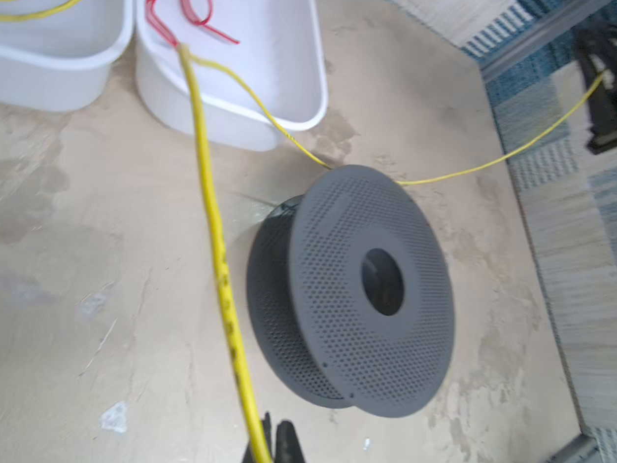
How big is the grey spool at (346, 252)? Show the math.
Physical size ≈ 17.8 cm
Edges: (339, 167), (359, 407)
Size in pixels = √((359 − 339)² + (407 − 167)²) = 241 px
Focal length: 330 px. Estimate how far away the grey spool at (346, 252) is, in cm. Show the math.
Depth = focal length × physical size ÷ size in pixels = 330 × 17.8 ÷ 241 = 24.4 cm
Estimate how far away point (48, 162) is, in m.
0.227
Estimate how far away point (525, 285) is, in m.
0.593
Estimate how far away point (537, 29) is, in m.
0.678
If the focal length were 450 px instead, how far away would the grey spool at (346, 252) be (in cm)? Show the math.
Depth = focal length × physical size ÷ size in pixels = 450 × 17.8 ÷ 241 = 33.2 cm
